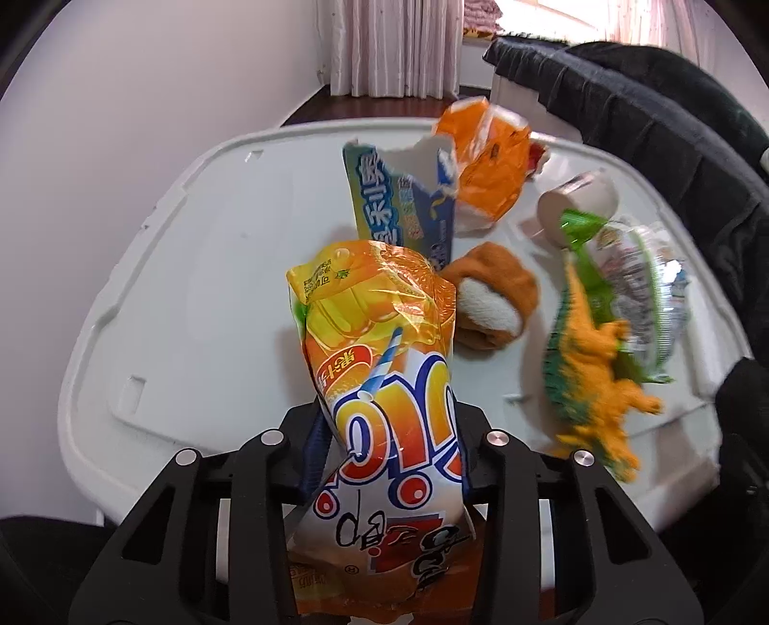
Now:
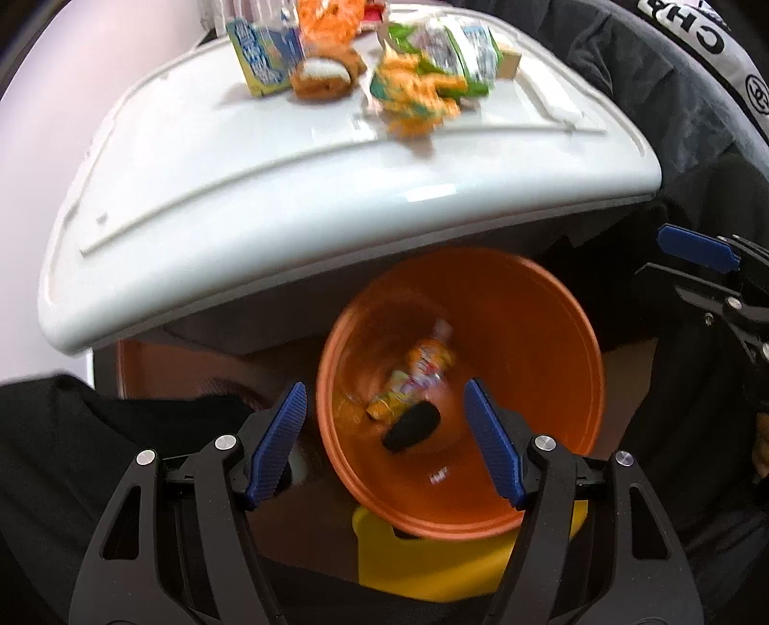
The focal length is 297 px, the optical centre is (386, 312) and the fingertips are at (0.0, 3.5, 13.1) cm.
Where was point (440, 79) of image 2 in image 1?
[637, 395]
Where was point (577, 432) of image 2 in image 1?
out of view
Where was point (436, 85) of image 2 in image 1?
[629, 402]
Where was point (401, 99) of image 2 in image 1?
[584, 433]
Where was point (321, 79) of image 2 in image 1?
[483, 328]
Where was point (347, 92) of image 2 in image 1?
[505, 343]
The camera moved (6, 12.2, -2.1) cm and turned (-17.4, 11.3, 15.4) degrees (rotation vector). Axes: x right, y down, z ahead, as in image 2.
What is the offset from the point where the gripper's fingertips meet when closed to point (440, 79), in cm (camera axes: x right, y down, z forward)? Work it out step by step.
Match in image 1: (637, 395)
Lens distortion: too large to triangulate
Depth ≈ 14.1 cm
Right of the camera ≈ 3.4 cm
Down from the camera ≈ -14.6 cm
From the fingertips = (right, down, depth) − fingertips = (3.4, -14.6, 14.1) − (0.0, 3.5, 13.1) = (3.4, -18.1, 1.0) cm
Between the fingers? no
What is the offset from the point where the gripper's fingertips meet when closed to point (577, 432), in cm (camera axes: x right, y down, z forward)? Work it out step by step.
Match in image 1: out of view, so can't triangulate
Depth ≈ 20.9 cm
Right of the camera ≈ 17.1 cm
Down from the camera ≈ 10.8 cm
From the fingertips = (right, down, depth) − fingertips = (17.1, 10.8, 20.9) − (0.0, 3.5, 13.1) = (17.1, 7.3, 7.8) cm
Between the fingers? no
